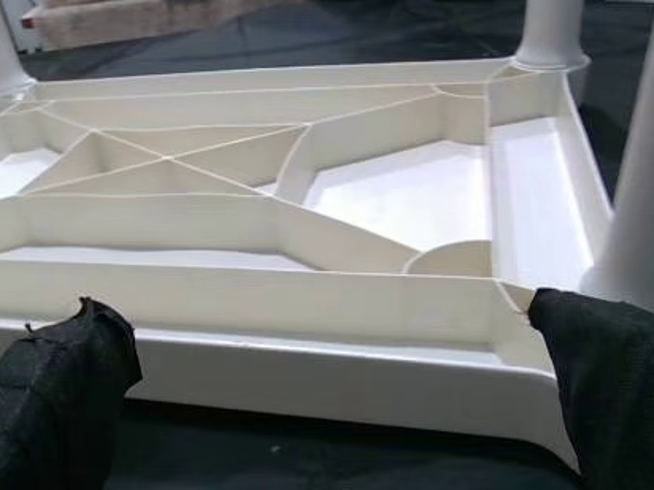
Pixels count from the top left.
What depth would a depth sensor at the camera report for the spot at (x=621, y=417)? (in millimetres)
80 mm
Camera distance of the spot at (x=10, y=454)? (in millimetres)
62 mm
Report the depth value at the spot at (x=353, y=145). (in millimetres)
357 mm
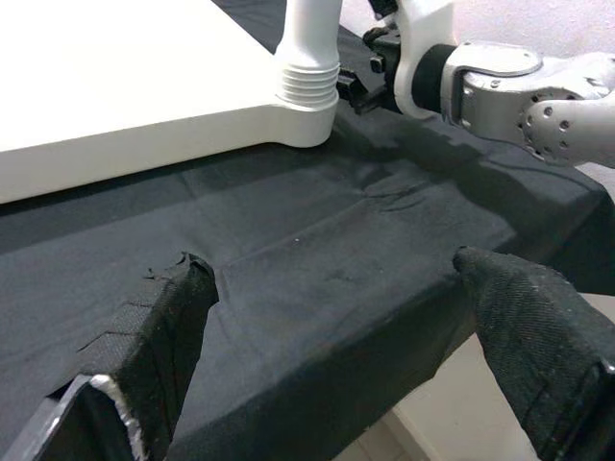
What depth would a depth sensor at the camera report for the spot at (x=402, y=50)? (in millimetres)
288 mm
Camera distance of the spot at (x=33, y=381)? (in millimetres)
175 mm
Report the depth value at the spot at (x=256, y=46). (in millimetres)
378 mm
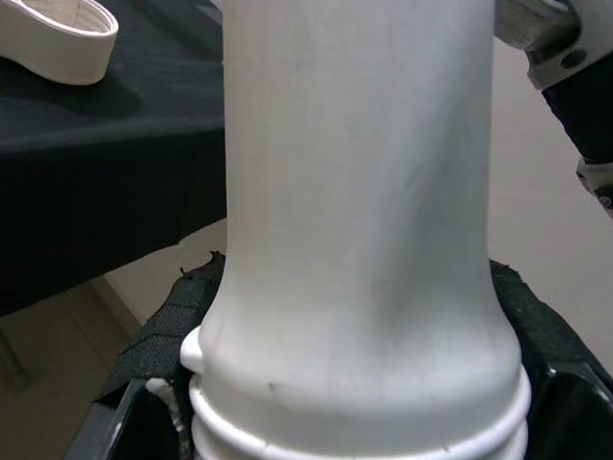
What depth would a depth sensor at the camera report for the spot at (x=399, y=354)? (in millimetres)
55 mm
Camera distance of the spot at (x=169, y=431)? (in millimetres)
63 mm
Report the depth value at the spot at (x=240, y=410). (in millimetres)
57 mm
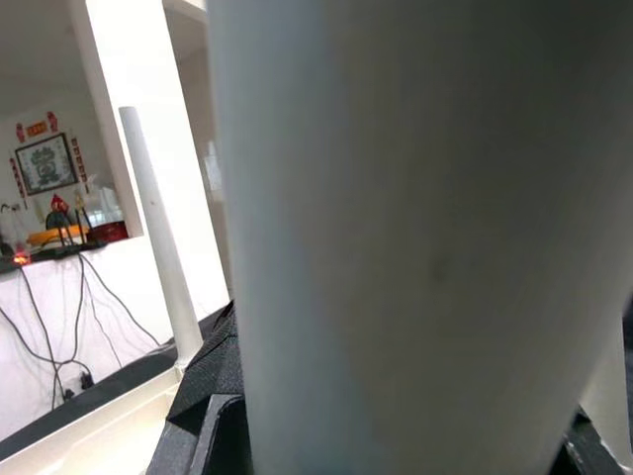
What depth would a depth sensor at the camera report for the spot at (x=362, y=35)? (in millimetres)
37 mm
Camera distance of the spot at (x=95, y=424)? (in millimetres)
467 mm
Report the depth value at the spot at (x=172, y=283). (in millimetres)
592 mm
